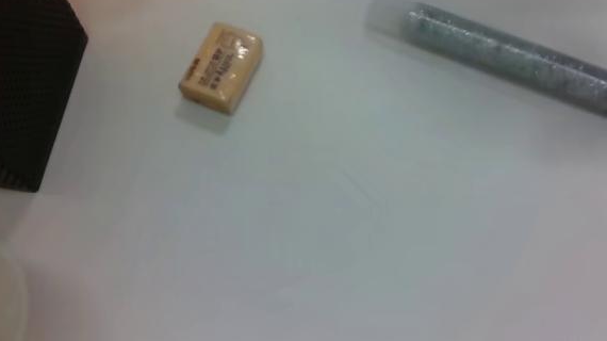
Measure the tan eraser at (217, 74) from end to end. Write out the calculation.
Physical span ~ 3.4 cm
Endpoints: (203, 104), (240, 30)
Span in pixels = sqrt((240 - 203)**2 + (104 - 30)**2) = 83 px
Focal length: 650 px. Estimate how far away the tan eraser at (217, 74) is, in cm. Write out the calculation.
Distance from the camera = focal length * physical span / span in pixels = 650 * 3.4 / 83 = 26.6 cm
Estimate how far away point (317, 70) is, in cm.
26.5
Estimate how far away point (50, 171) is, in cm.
25.3
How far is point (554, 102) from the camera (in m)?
0.25
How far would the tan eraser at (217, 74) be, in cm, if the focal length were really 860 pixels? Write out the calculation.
Distance from the camera = focal length * physical span / span in pixels = 860 * 3.4 / 83 = 35.2 cm
